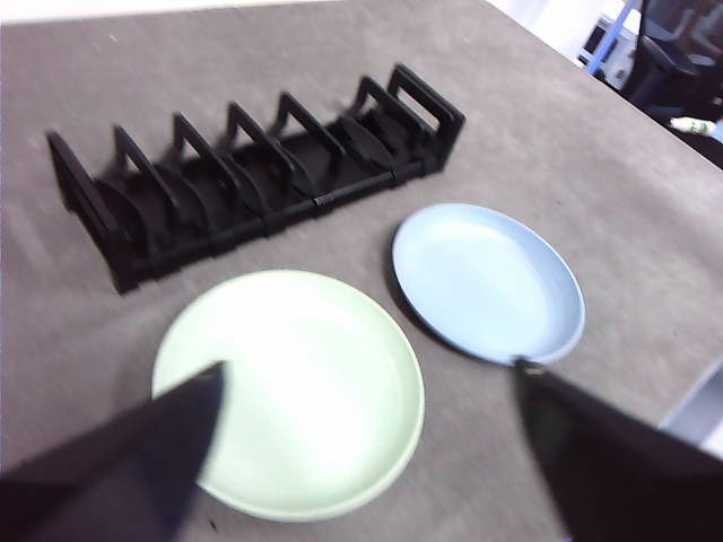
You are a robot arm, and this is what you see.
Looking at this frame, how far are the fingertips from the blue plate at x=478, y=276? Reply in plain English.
The distance separating the blue plate at x=478, y=276 from the fingertips is 42.3 centimeters.

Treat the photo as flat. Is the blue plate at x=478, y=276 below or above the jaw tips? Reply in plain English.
The blue plate at x=478, y=276 appears above the jaw tips in the photo.

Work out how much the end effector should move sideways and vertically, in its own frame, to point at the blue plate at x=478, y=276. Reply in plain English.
Aligning the claw with the blue plate at x=478, y=276 in the tool frame takes 11.4 centimeters right and 12.1 centimeters down.

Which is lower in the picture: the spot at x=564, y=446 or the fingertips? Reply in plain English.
In the picture, the spot at x=564, y=446 appears lower than the fingertips.

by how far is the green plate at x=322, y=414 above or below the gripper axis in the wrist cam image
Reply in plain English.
The TCP, moving up or down in the tool frame to center on the green plate at x=322, y=414, needs to go 16.9 centimeters down.

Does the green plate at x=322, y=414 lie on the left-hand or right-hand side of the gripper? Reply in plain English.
In this image, the green plate at x=322, y=414 sits on the gripper's left.

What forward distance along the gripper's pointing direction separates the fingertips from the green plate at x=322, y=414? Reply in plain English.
The green plate at x=322, y=414 lies ahead of the gripper tips, along the gripper axis, by 21.6 centimeters.

